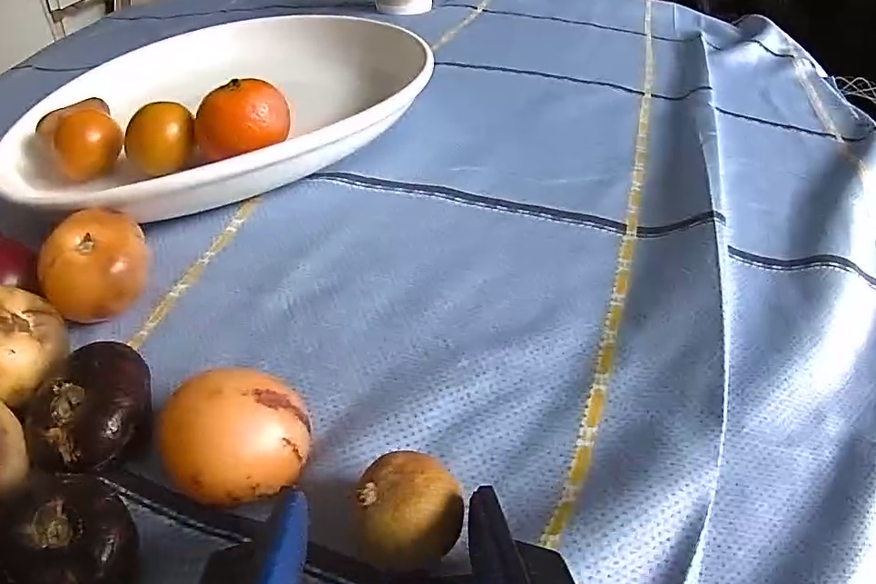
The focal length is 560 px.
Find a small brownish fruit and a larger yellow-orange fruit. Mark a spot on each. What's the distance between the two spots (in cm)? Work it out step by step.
Small brownish fruit: pixel (409, 508), depth ≈ 11.8 cm
Larger yellow-orange fruit: pixel (234, 435), depth ≈ 13.4 cm
Gap in the image plane ≈ 4.5 cm
Depth gap = 13.4 - 11.8 = 1.6 cm
Distance = √(gap in the image plane² + depth gap²) = √(4.5² + 1.6²) = 4.8 cm
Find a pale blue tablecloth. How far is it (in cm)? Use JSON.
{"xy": [704, 306], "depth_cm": 17.0}
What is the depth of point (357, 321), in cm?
19.1
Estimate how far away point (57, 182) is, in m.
0.26
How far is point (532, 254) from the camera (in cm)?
20.8
